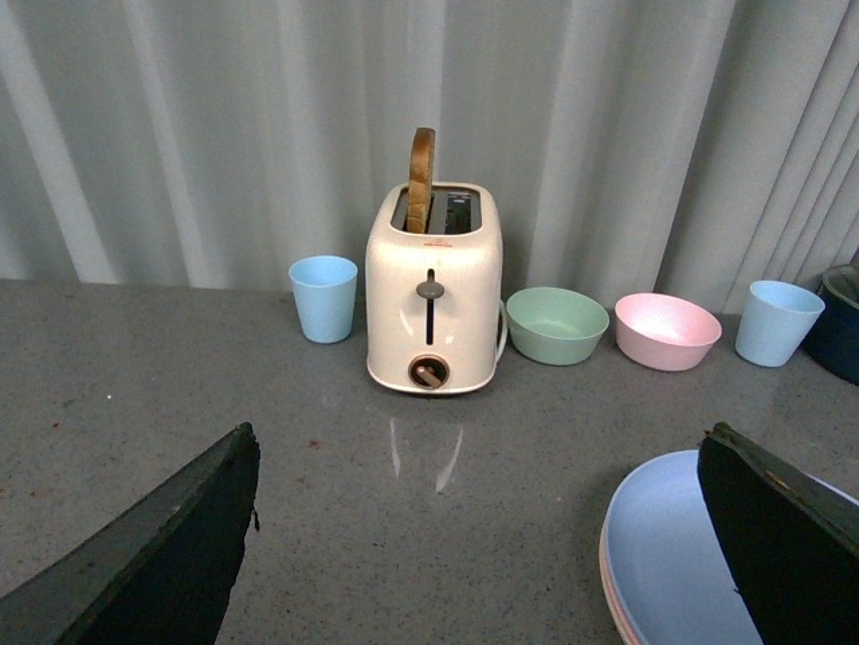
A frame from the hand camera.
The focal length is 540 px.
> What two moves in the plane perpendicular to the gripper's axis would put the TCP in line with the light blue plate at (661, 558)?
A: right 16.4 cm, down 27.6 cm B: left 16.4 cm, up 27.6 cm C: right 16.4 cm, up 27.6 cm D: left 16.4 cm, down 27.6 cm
A: right 16.4 cm, down 27.6 cm
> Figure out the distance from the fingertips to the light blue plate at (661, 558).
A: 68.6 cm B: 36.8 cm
B: 36.8 cm
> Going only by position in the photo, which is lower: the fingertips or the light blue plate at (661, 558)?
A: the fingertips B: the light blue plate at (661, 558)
B: the light blue plate at (661, 558)
